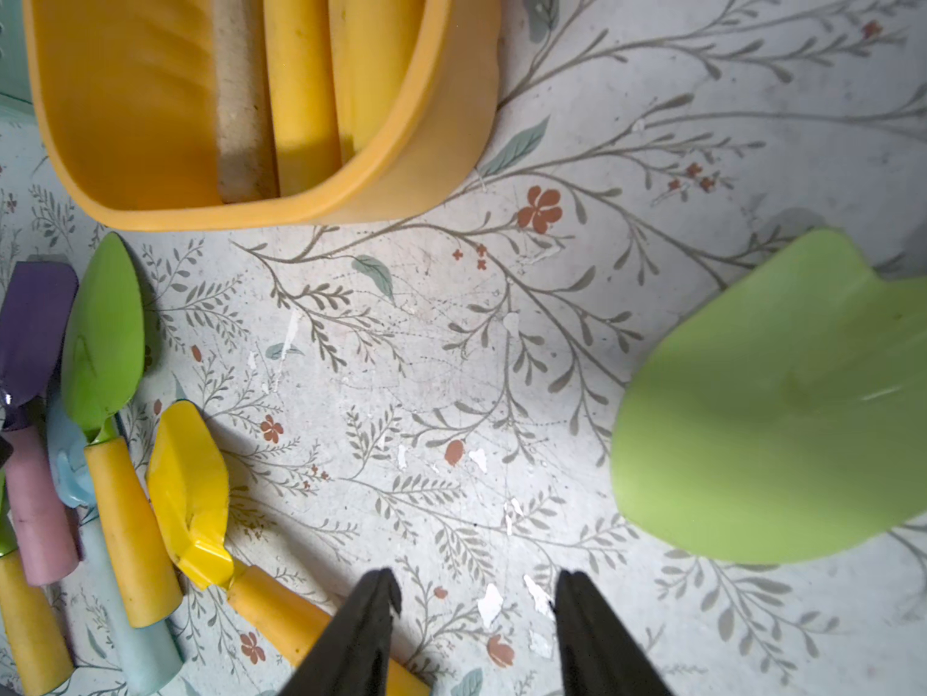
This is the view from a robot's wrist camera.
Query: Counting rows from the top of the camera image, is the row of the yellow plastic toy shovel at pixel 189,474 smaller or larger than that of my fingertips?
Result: smaller
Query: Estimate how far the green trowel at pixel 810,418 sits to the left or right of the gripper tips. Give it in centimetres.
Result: right 9.7 cm
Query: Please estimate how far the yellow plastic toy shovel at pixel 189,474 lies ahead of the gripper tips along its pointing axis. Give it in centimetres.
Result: about 9.3 cm
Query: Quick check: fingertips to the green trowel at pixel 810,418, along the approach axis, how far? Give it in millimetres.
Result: about 38 mm
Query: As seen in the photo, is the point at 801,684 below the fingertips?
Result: yes
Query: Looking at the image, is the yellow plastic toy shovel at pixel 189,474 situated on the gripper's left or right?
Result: left
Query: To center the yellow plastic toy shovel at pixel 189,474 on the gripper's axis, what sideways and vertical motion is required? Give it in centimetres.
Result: left 14.3 cm, down 4.9 cm
